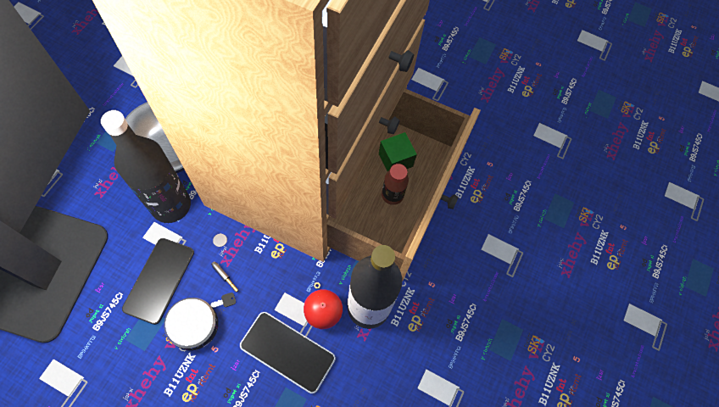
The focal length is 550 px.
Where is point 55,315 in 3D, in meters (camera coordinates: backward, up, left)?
(-0.944, -0.190, 0.519)

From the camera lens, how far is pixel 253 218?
0.972 m

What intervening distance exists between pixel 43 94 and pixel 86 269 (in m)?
0.310

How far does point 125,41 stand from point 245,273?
0.499m

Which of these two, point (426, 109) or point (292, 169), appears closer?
point (292, 169)

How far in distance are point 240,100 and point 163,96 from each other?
0.143 m

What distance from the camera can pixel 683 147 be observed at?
45.09 inches

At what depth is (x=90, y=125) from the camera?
1101mm

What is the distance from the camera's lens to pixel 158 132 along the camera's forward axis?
1095 millimetres

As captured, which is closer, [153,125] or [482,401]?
[482,401]

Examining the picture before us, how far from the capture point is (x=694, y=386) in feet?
3.141

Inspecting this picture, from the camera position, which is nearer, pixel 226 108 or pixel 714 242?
pixel 226 108

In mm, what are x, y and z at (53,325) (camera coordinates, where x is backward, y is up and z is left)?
(-937, -206, 518)

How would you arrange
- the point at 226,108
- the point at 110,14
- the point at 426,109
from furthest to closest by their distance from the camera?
the point at 426,109 → the point at 226,108 → the point at 110,14

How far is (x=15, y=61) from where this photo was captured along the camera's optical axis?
77.6cm

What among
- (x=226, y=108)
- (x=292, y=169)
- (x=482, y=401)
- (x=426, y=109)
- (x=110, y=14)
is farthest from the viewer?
(x=426, y=109)

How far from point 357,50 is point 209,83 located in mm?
171

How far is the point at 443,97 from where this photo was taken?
1166 mm

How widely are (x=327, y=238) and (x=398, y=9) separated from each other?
1.454 feet

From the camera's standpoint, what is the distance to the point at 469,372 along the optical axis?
0.948m

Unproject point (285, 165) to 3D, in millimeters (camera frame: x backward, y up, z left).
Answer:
(-701, 48, 94)

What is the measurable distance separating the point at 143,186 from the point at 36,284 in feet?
0.857

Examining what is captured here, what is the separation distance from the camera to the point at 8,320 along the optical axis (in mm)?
937
